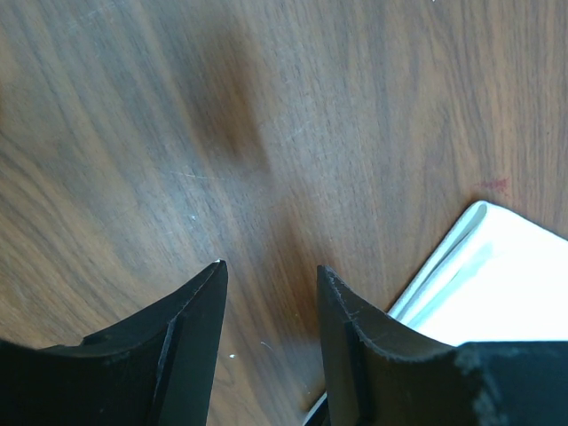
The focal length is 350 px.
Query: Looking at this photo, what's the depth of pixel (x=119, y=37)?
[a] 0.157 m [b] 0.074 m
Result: a
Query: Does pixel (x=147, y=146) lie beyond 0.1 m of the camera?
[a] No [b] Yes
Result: b
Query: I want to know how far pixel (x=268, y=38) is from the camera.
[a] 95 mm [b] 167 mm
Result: b
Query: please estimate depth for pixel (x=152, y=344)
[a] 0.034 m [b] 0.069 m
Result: b
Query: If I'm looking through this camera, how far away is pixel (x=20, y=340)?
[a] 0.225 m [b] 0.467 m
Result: a
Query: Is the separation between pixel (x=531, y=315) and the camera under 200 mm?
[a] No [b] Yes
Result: a
